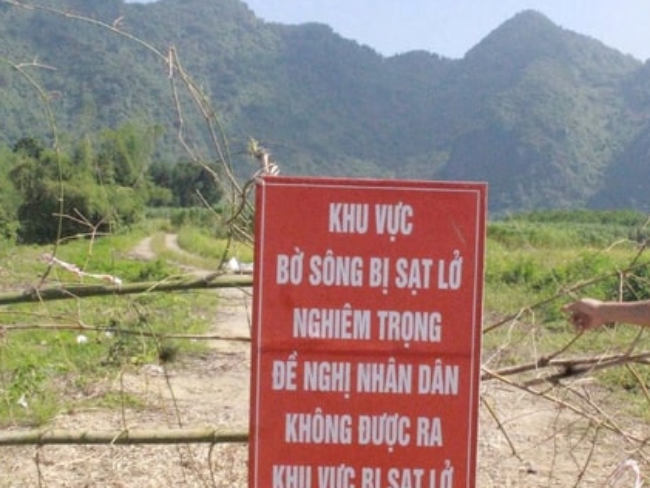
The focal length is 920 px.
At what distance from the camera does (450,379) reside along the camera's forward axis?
3138 mm

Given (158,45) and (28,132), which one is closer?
(158,45)

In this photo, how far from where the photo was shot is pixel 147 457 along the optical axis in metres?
5.09

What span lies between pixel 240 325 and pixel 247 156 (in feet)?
31.1

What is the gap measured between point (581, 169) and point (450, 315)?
7350 centimetres

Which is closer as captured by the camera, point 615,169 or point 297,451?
point 297,451

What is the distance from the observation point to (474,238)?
311 centimetres

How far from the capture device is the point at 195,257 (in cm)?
2760

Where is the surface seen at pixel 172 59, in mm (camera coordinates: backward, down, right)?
(-3412, -669, -549)

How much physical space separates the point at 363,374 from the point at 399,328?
203mm

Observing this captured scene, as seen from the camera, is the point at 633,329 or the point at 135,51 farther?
the point at 633,329

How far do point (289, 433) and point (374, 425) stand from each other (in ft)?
0.96

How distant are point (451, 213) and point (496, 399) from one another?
475cm

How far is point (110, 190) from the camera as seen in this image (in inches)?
170

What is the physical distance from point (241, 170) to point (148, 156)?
0.97 metres

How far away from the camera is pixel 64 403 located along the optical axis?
21.7ft

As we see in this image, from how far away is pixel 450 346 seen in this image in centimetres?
312

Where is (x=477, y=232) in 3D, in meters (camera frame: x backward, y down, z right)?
(-3.11, -0.04, 0.52)

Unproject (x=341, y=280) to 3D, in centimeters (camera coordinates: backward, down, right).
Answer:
(-311, 12, 6)

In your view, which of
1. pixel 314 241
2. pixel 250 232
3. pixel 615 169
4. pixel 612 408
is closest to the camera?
pixel 314 241

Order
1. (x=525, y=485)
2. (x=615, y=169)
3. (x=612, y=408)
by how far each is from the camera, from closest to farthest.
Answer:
(x=525, y=485), (x=612, y=408), (x=615, y=169)

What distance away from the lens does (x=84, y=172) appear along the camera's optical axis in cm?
498

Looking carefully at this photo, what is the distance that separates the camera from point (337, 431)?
125 inches
